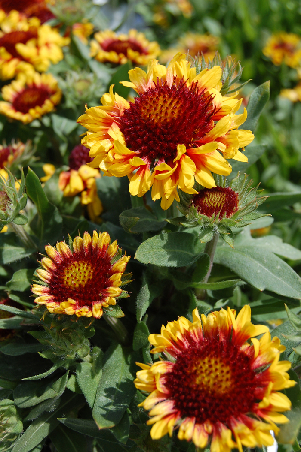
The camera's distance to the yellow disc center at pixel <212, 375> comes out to 203 mm.
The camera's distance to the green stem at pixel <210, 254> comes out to 247 mm.
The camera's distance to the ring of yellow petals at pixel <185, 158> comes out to 213 mm.
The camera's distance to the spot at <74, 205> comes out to 332 mm.
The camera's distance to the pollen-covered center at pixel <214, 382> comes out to 202 mm.
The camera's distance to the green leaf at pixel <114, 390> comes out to 240 mm.
